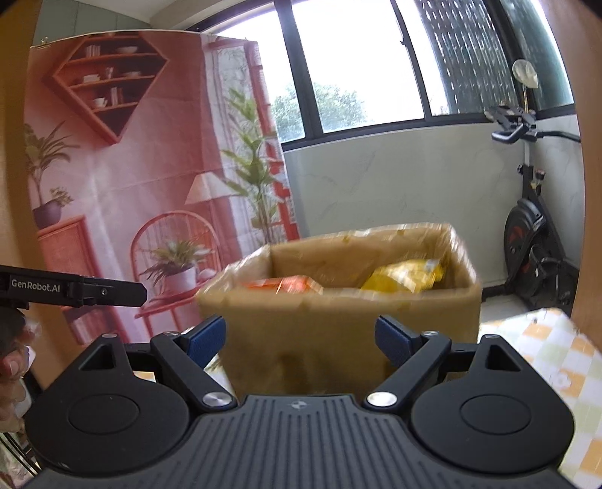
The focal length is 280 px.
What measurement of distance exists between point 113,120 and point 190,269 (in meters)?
0.683

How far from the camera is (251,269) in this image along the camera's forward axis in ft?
1.333

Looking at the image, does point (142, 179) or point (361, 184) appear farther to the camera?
point (361, 184)

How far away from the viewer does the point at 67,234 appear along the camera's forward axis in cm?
72.2

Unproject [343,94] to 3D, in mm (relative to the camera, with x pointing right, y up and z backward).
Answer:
(281, 945, -1528)

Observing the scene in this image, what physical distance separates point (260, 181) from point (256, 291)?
1.131 m

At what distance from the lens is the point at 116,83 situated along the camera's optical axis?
786 mm

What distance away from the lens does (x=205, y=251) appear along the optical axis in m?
1.136

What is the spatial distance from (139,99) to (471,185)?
66.37 inches

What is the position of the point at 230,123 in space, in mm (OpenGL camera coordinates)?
(-312, 579, -1188)

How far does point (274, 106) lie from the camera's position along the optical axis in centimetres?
165.9

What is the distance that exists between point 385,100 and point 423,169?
0.487 meters

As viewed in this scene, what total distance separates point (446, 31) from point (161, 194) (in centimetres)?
193.8

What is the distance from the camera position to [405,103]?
1.440m

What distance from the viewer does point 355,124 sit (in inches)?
61.56

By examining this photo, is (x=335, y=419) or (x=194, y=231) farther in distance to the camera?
(x=194, y=231)

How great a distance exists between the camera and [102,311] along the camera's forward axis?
816mm

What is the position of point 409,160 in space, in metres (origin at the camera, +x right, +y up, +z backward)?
(0.612, 0.489, -1.410)

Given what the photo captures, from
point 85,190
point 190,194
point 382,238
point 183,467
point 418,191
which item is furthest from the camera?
point 418,191

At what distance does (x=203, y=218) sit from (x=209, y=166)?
228 mm

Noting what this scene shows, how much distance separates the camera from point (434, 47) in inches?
50.81

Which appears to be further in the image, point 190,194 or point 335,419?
point 190,194

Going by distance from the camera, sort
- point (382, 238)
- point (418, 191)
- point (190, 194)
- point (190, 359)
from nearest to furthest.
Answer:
point (190, 359), point (382, 238), point (190, 194), point (418, 191)
